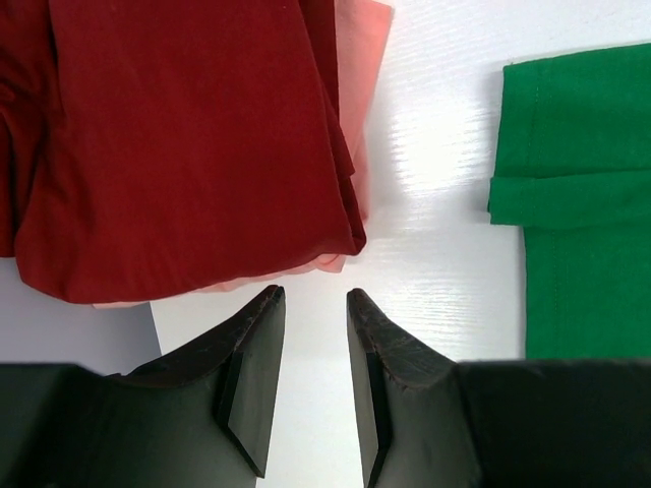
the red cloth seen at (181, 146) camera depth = 20.5 cm
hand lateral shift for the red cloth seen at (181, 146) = 7.0 cm left
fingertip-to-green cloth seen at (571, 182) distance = 14.1 cm
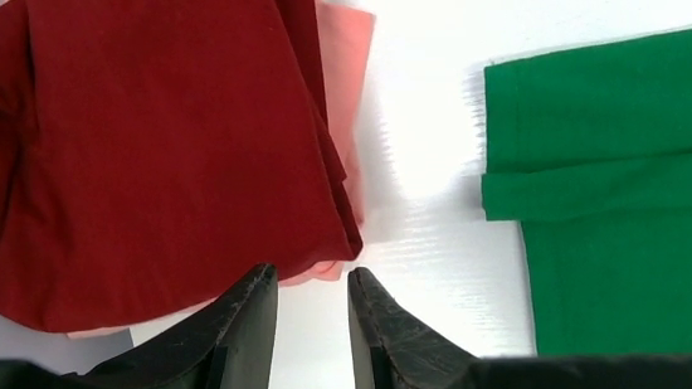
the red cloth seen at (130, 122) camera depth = 26.1 cm
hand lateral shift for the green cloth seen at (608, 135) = 13.9 cm right
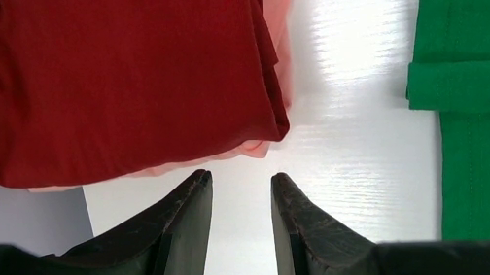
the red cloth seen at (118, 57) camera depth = 20.6 cm
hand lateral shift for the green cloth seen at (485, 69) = 12.4 cm right
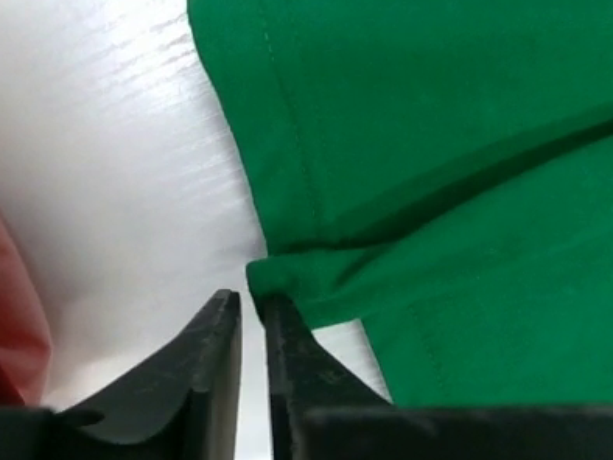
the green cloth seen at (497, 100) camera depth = 13.3 cm
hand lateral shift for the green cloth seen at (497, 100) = 5.4 cm right
